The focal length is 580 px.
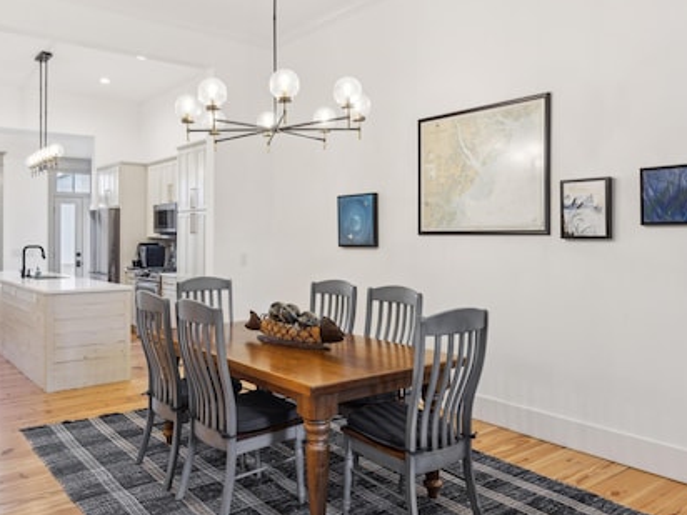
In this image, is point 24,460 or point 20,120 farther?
point 20,120

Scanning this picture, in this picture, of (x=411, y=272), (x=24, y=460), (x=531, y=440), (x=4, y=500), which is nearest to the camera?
(x=4, y=500)

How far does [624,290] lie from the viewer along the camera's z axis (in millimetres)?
3404

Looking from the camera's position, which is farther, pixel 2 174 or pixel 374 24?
pixel 2 174

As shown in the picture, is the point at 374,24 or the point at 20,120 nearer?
the point at 374,24

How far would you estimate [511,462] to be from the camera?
3.42 metres

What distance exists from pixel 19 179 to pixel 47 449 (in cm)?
571

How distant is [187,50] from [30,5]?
1374 mm

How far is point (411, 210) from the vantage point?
14.9 ft

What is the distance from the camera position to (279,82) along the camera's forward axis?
2952 mm

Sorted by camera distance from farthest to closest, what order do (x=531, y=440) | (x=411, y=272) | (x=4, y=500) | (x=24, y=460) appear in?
(x=411, y=272), (x=531, y=440), (x=24, y=460), (x=4, y=500)

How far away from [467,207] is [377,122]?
1150 millimetres

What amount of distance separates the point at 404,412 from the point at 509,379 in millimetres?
1519

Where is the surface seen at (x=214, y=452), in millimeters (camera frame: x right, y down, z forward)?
(-759, 1134, 3331)

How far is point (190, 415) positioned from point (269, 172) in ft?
11.4

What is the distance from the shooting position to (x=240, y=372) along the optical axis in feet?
8.81

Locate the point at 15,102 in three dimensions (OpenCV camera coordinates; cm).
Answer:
(-423, -200, 701)

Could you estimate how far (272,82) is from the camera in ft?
9.79

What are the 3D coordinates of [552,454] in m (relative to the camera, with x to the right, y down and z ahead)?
(1.21, 1.15, 3.57)

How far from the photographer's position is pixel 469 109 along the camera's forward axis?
4104mm

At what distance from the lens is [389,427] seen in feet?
8.28

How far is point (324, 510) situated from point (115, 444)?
163cm

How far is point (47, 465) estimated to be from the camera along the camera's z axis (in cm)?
306
